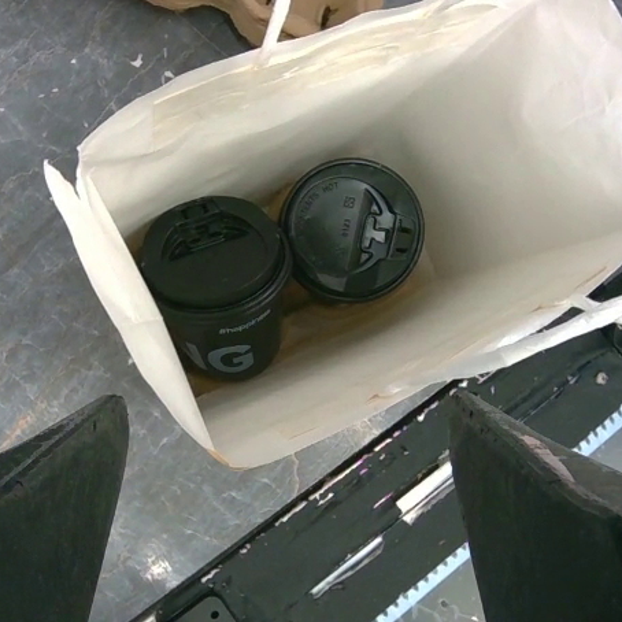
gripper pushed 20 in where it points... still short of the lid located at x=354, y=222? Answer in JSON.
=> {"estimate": false}
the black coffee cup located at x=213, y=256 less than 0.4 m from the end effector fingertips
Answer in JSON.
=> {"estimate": true}
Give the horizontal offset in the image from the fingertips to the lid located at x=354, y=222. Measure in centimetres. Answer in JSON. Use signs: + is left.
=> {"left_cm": -4.0}
